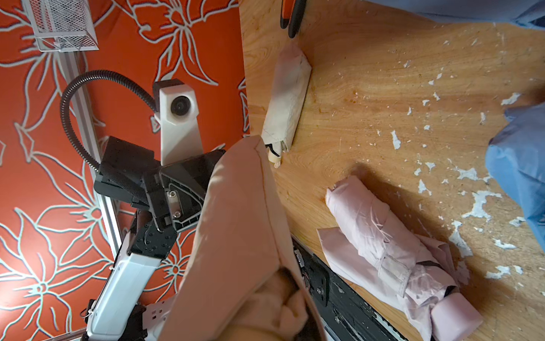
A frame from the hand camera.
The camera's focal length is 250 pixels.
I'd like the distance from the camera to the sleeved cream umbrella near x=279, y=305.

It's 7.8 centimeters away.

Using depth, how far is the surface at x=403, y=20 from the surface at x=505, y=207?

Roughly 18.2 centimeters in a straight line.

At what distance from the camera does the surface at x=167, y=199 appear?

About 25.7 centimeters.

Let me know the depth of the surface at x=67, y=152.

Depth: 58.5 centimeters.

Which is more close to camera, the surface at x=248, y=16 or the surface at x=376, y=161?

The nearer one is the surface at x=376, y=161.

